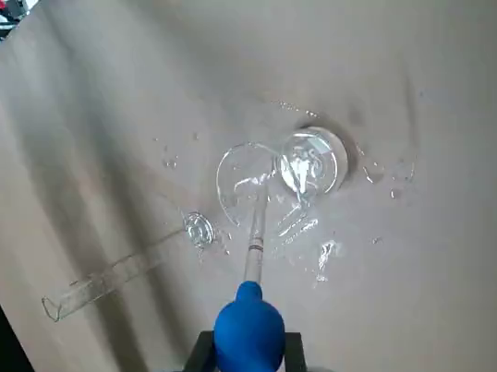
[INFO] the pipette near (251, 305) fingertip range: 24 millimetres
